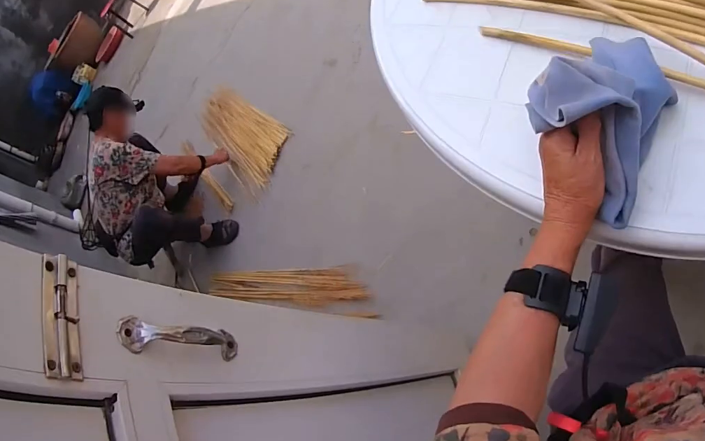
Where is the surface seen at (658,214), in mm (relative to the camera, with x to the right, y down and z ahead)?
(273, -5, 317)

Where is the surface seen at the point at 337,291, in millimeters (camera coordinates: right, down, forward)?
(-55, 226, 1388)

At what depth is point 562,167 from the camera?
318mm

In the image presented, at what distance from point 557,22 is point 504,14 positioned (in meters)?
0.069

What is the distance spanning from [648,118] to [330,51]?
1.542m

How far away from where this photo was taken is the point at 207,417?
0.391m

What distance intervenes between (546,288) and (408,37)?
37.8 cm

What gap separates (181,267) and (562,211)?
6.566ft

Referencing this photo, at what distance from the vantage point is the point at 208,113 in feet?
7.063

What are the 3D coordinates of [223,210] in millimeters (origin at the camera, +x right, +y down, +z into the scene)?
(-587, -42, 1880)

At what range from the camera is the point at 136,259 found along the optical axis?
1.791 m

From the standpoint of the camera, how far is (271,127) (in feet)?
5.792

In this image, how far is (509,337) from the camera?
303 millimetres

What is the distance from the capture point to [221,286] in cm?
181.6

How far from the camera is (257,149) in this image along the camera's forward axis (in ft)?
5.820

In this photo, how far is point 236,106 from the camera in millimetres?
1970
